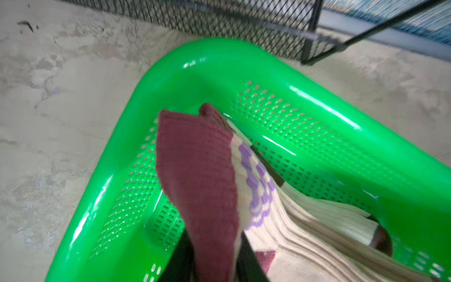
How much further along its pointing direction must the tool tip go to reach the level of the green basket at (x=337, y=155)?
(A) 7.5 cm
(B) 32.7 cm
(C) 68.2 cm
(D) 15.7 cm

(A)

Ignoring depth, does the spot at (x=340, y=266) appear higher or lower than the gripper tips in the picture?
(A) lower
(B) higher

(A)

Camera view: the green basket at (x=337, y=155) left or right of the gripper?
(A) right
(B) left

(A)

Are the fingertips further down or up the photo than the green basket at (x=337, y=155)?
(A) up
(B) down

(B)

